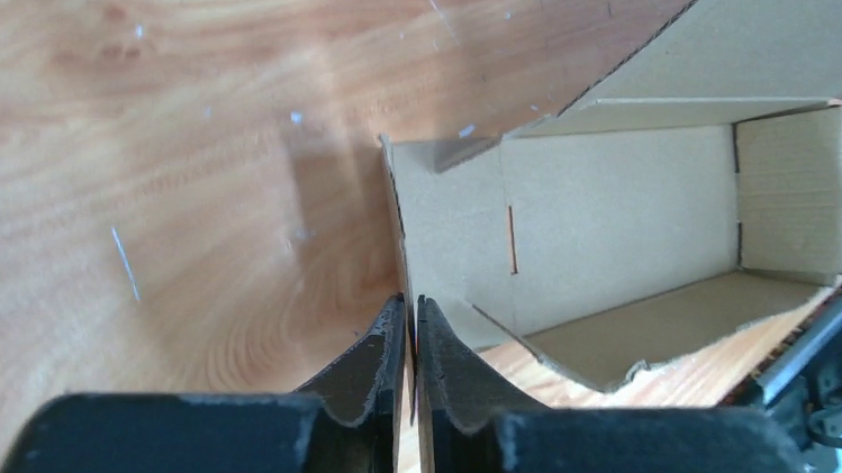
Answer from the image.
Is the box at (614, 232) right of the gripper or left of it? right
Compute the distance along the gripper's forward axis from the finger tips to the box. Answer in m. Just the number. 0.078
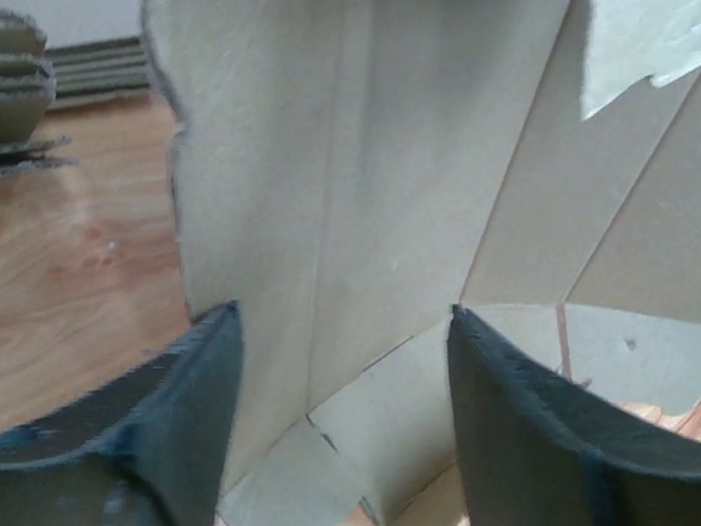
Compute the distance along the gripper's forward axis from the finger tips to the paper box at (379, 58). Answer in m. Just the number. 0.041
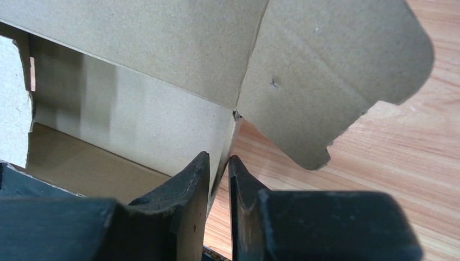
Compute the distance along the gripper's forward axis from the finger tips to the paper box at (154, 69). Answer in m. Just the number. 0.024
